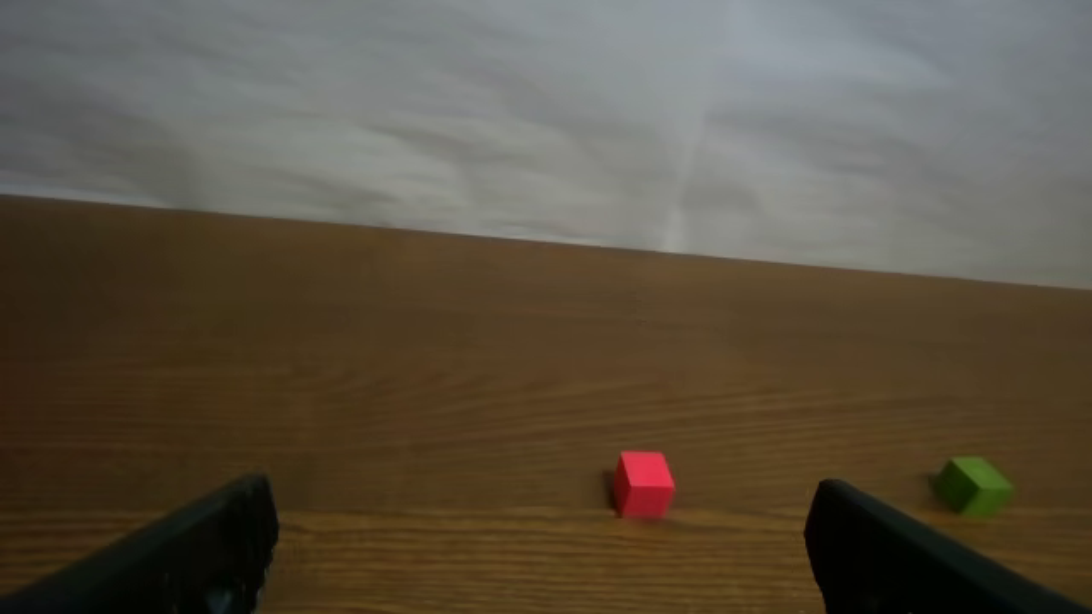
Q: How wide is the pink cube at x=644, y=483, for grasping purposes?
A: 0.035m
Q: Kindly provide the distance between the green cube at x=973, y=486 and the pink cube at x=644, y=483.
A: 0.228m
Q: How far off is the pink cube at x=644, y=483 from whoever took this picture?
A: 0.310m
